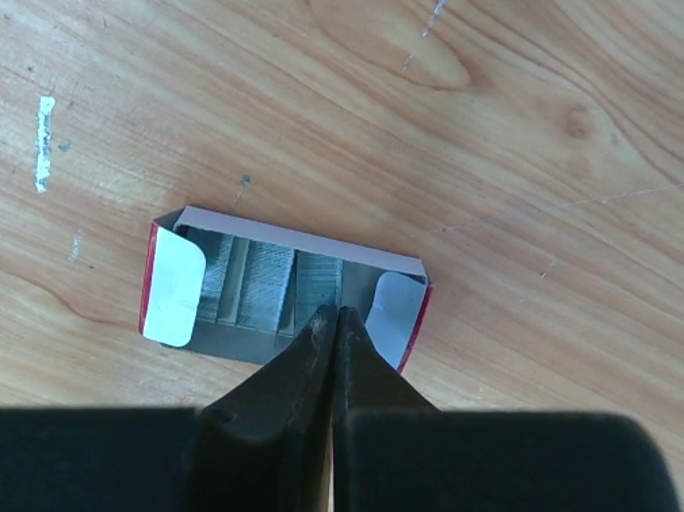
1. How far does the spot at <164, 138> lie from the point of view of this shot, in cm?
The z-distance from the camera to the spot at <164, 138> is 13.5 cm.
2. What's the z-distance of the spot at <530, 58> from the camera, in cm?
The spot at <530, 58> sits 12.6 cm from the camera.
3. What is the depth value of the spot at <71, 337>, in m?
From where the picture was taken, the spot at <71, 337> is about 0.165 m away.
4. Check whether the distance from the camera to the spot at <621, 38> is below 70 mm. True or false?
false
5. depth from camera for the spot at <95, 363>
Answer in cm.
The distance from the camera to the spot at <95, 363> is 17.0 cm.
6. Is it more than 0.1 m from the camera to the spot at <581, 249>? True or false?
true
